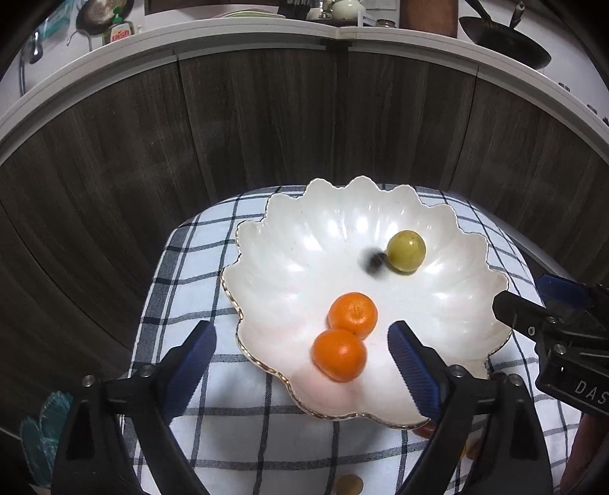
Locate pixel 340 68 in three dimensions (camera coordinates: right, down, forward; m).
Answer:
(0.107, -0.527, 0.483)

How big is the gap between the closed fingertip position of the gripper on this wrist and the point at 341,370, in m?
0.065

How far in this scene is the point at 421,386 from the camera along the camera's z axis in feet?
0.223

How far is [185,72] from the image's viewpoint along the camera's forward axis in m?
0.274

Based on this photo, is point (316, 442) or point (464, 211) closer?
point (316, 442)

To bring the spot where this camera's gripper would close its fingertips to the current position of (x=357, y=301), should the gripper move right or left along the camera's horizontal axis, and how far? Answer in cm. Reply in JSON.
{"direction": "right", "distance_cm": 4.9}

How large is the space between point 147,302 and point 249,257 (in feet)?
0.472

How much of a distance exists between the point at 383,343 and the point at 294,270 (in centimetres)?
12.3

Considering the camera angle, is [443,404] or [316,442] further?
[316,442]

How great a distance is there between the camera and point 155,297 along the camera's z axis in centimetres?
23.9

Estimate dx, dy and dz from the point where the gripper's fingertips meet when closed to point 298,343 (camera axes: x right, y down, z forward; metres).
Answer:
(-0.003, 0.042, 0.072)

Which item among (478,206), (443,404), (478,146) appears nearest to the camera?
(443,404)

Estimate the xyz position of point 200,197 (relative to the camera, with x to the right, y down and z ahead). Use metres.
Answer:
(-0.216, -0.133, 0.455)

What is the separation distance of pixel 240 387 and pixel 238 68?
519 mm

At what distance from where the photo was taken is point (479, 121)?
0.330 m

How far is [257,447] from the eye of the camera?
0.475 ft

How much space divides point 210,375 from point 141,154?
371mm

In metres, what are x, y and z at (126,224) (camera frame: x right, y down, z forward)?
(-0.333, -0.066, 0.352)

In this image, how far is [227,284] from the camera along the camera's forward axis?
0.177 meters

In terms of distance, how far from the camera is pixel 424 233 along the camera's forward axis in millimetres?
271

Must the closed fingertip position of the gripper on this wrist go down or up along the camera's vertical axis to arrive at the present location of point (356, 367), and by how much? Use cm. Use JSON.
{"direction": "down", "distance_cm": 4.7}

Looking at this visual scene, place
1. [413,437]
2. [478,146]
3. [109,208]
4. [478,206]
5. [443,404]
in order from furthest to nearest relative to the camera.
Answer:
[478,206], [478,146], [109,208], [413,437], [443,404]

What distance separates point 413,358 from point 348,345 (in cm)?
9.1

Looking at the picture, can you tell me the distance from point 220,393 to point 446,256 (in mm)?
292

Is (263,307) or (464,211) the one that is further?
(464,211)

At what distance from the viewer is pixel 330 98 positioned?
1.806 feet

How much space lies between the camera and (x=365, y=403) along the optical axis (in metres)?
0.147
